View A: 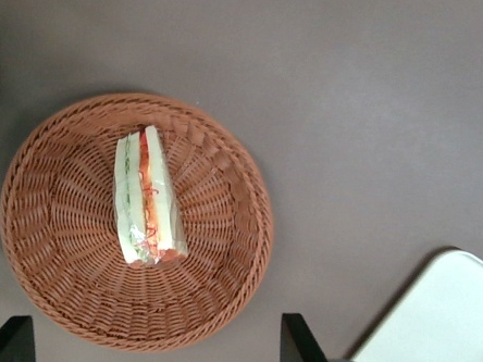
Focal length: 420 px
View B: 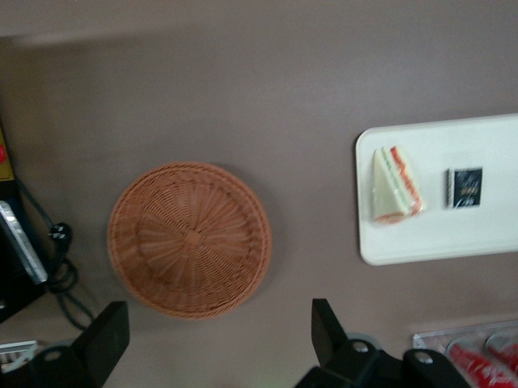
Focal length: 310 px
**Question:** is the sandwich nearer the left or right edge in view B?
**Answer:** right

